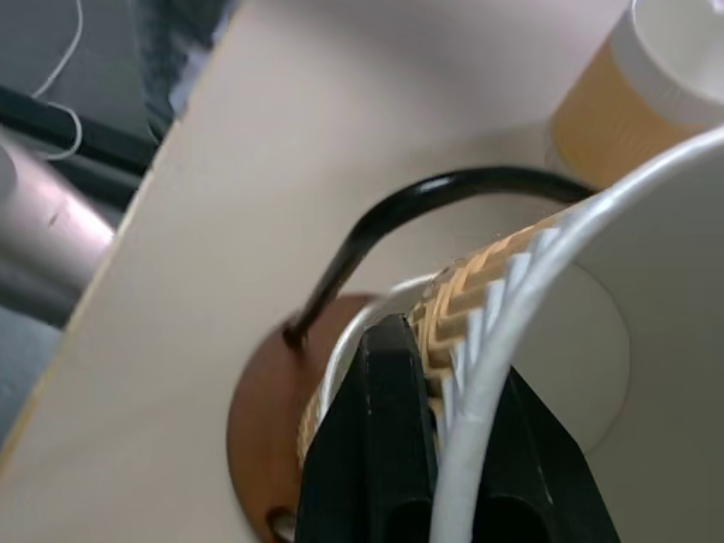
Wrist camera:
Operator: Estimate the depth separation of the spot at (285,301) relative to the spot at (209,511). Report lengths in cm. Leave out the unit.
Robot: 4.0
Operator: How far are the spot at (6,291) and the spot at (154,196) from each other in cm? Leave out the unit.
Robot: 21.0
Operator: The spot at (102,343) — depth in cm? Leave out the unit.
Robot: 20.7
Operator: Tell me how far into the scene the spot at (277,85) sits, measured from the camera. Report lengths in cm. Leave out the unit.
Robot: 27.7
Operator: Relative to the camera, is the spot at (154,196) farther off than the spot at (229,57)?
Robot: no
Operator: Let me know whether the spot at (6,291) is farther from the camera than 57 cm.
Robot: no
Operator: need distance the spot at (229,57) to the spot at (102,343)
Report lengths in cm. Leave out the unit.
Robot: 15.3
